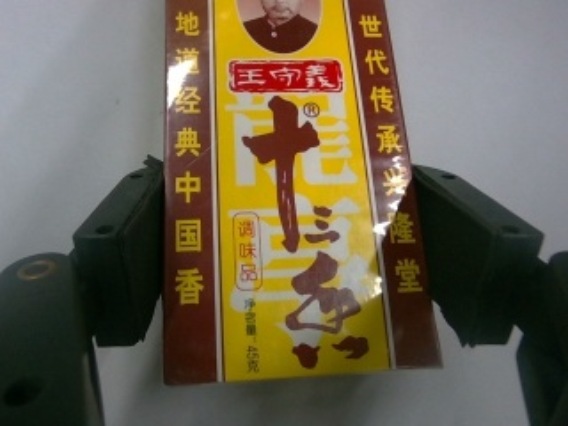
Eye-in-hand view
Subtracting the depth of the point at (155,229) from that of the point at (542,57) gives 2.7 inches.
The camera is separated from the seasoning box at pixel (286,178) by 3.2 inches.
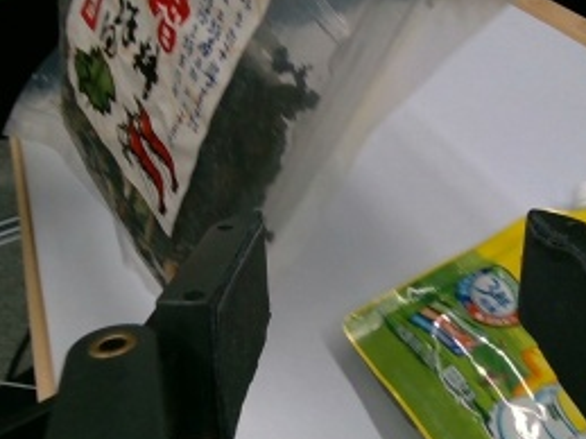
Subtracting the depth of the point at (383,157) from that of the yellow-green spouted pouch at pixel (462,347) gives -5.2 inches.
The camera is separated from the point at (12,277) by 49.1 inches.
